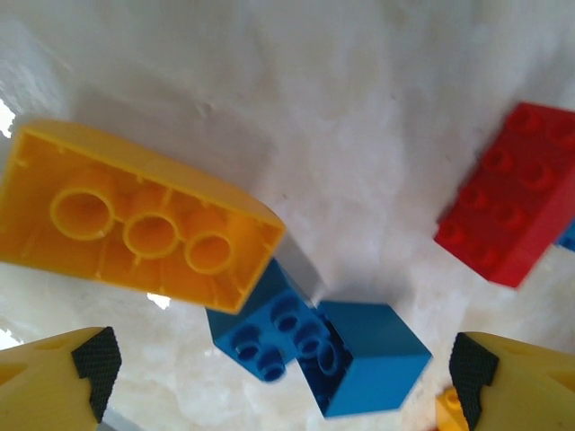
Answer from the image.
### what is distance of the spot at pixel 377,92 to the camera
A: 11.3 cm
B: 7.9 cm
A

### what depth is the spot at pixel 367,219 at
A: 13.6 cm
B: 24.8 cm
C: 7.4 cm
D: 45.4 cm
A

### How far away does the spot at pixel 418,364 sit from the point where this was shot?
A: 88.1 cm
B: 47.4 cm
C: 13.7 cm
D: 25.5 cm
C

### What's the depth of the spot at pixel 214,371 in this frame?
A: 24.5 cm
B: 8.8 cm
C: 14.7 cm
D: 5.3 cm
C

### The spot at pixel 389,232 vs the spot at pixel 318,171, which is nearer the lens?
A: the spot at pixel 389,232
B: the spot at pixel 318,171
B

